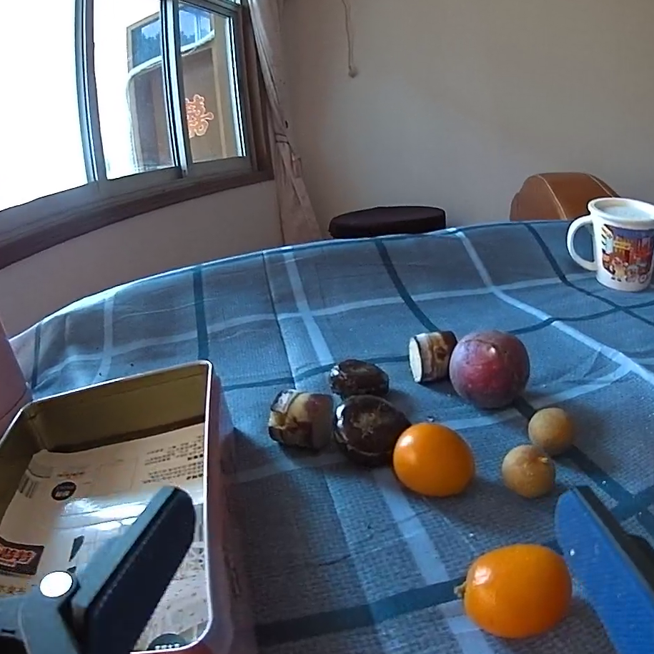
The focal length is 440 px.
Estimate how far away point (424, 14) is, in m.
1.896
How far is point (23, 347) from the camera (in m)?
0.385
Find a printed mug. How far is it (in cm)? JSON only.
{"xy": [626, 225], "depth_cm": 41.1}
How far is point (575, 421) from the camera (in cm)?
25.0
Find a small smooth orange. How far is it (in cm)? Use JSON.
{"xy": [431, 454], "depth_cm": 19.9}
